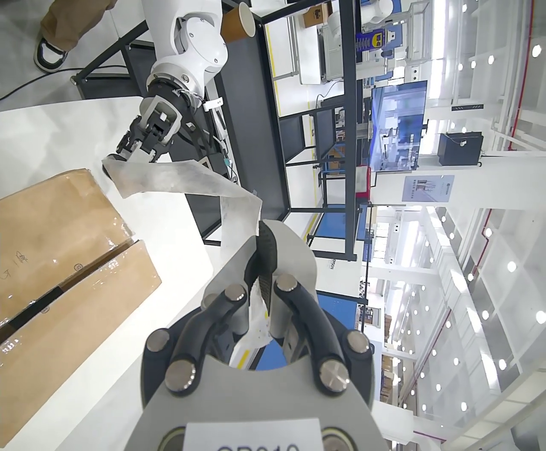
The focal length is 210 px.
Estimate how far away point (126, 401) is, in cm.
115.2
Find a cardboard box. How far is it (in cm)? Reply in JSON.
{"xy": [40, 356], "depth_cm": 25.1}
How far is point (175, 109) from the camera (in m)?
0.264
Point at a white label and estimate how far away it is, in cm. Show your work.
Pixel: (287, 434)
Opposite edges: (185, 434), (321, 434)
Apparent size = 321 − 185 = 136 px
Real size ≈ 3.4 cm
Distance from the camera = focal length × real size ÷ apparent size = 210 × 3.4 ÷ 136 = 5.2 cm
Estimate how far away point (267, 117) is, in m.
0.802
